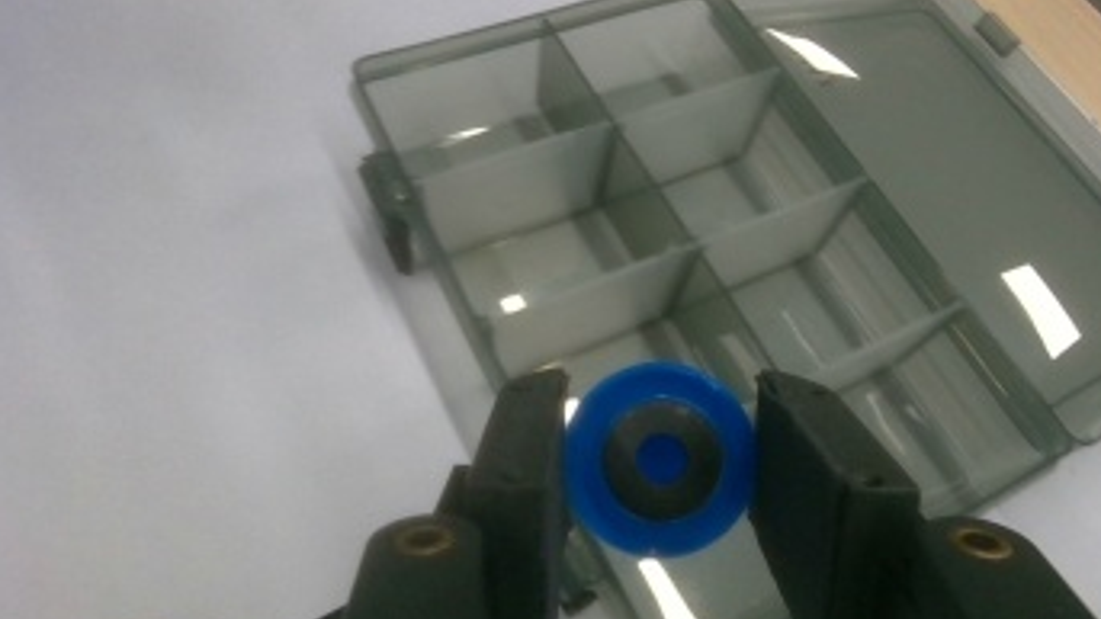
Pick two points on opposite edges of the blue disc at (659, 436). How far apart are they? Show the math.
Physical size ≈ 2.6 cm
Endpoints: (659, 364), (659, 556)
Size in pixels = 556 - 364 = 192 px
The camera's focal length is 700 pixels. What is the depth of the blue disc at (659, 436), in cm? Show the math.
Distance from the camera = focal length * physical size / size in pixels = 700 * 2.6 / 192 = 9.5 cm
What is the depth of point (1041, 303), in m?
0.250
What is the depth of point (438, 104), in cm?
22.8
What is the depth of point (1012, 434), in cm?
19.6
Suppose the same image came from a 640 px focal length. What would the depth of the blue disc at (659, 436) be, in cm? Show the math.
Distance from the camera = focal length * physical size / size in pixels = 640 * 2.6 / 192 = 8.7 cm
